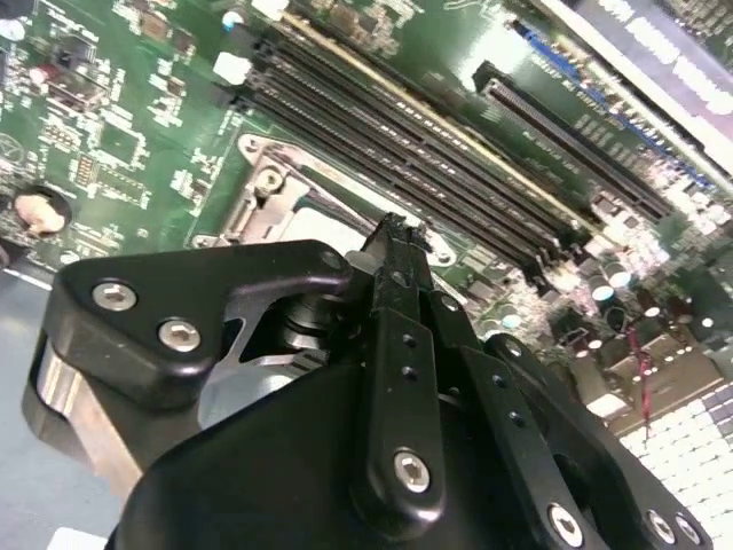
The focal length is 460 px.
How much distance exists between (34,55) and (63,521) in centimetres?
28.6

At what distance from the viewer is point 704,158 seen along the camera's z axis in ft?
0.313

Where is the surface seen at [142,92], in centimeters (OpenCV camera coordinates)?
(-8.1, -6.6, 16.5)

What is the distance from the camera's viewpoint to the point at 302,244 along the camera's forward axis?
10.9cm

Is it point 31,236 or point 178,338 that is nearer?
point 178,338

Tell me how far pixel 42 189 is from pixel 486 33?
0.188 meters

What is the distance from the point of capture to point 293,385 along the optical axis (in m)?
0.077

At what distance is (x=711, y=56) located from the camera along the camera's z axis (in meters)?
0.085

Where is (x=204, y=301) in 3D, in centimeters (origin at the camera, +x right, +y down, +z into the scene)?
(-2.8, 0.5, 7.8)

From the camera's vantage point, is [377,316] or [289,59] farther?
[289,59]

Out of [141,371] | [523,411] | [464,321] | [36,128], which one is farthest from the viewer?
[36,128]

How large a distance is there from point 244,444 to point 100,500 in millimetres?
319

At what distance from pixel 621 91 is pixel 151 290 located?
95mm

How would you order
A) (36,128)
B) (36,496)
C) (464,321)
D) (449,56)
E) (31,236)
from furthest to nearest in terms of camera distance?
(36,496)
(31,236)
(36,128)
(449,56)
(464,321)

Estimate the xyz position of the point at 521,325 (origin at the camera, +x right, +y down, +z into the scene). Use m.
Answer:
(0.078, 0.026, 0.224)

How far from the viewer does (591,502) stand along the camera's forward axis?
0.086 meters

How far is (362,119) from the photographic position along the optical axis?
0.164 m

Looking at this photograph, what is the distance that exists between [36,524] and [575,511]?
358mm

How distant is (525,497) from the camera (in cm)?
6.6

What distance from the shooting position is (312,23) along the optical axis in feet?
0.482

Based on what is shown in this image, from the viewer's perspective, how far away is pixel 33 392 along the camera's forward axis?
7.6cm

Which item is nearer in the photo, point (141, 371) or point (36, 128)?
point (141, 371)
